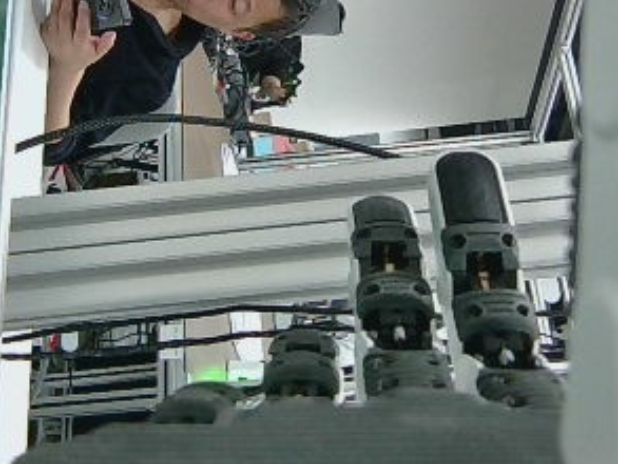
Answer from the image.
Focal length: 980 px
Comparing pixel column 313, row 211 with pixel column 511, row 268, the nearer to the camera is pixel column 511, row 268.
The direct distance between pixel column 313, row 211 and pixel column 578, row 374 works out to 40 cm.
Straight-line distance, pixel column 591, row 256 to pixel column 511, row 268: 16 cm.
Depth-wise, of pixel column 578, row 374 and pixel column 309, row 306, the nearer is pixel column 578, row 374.
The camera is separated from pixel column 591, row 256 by 7 cm.
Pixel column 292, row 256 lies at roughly 47 cm from the camera.
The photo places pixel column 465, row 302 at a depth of 21 cm.
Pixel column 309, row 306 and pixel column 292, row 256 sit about 3 cm from each other.
